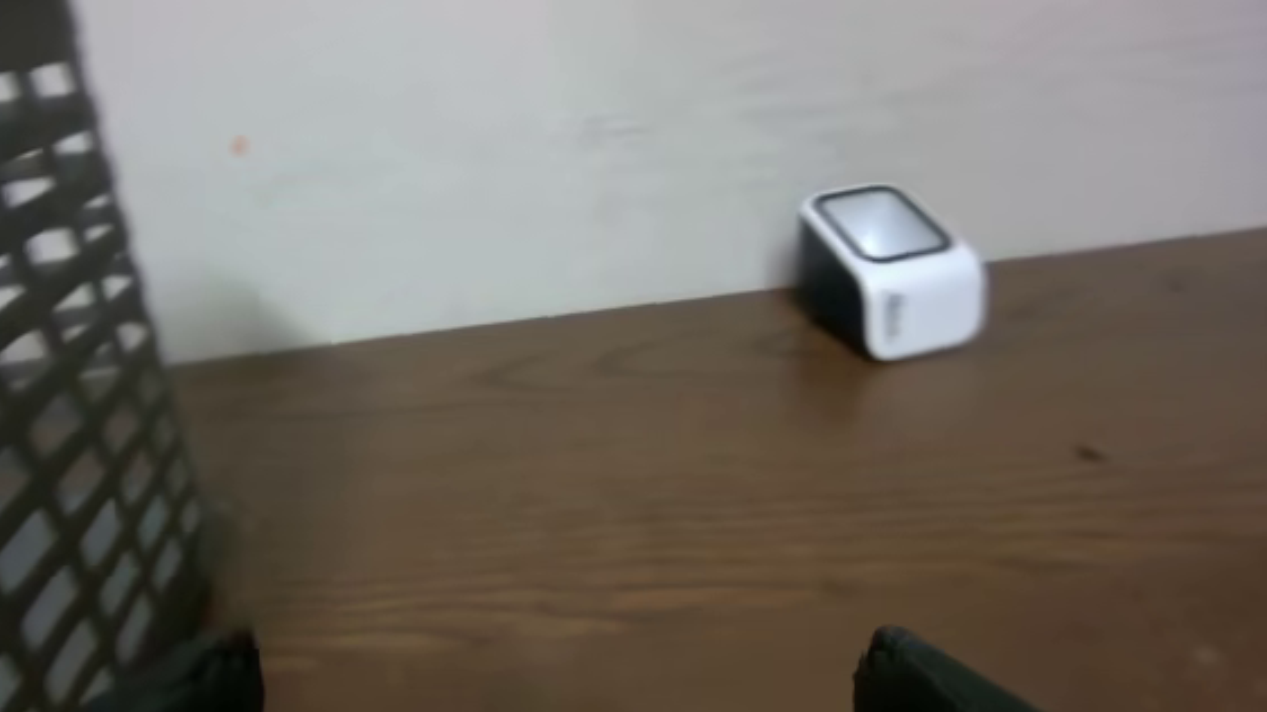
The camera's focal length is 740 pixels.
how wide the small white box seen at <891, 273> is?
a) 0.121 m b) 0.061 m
a
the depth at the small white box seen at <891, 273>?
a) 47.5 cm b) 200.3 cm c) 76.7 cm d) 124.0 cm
a
